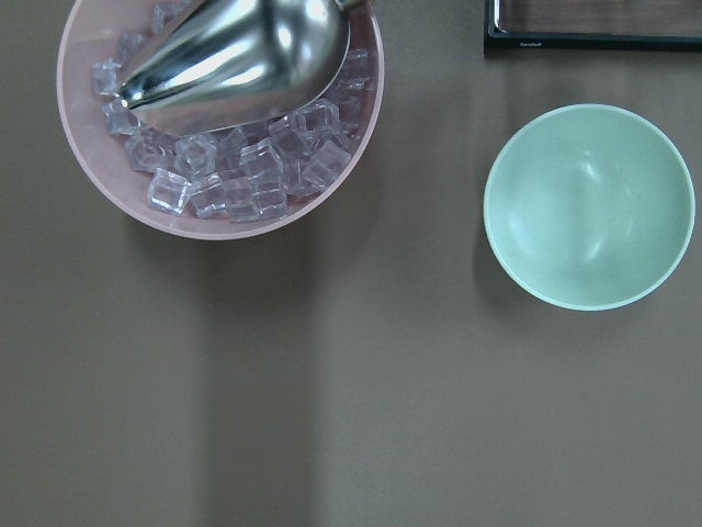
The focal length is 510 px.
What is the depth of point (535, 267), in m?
0.37
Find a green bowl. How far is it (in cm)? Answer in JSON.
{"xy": [588, 211], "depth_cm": 38.2}
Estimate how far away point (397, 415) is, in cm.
39.2
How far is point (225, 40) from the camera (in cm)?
29.2
